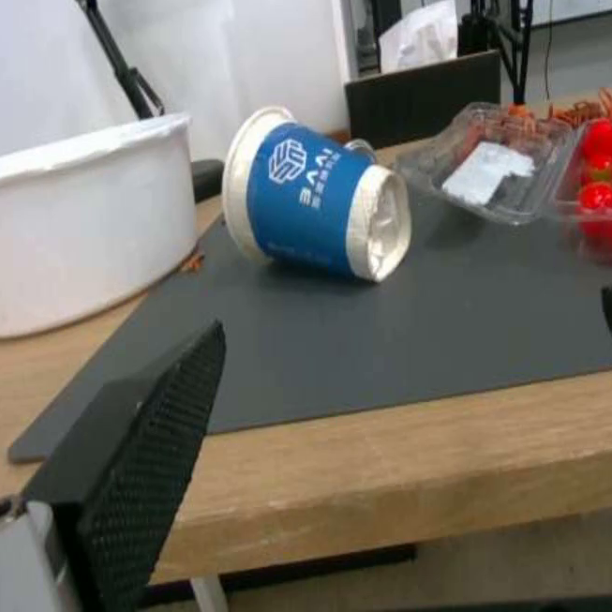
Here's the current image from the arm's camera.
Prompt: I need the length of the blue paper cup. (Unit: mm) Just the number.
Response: 130

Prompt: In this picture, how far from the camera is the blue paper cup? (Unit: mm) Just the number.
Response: 293

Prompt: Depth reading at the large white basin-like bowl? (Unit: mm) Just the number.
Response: 312

